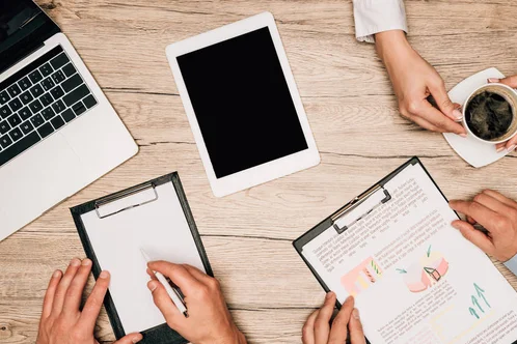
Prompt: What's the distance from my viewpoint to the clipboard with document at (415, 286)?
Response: Estimated at 39.1 inches.

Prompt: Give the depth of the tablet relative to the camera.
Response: Maybe 38.5 inches.

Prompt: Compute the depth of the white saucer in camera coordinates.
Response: Looks like 38.9 inches.

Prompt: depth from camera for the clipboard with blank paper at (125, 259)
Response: It's 39.2 inches away.

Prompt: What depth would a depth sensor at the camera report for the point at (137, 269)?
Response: The depth is 39.2 inches.

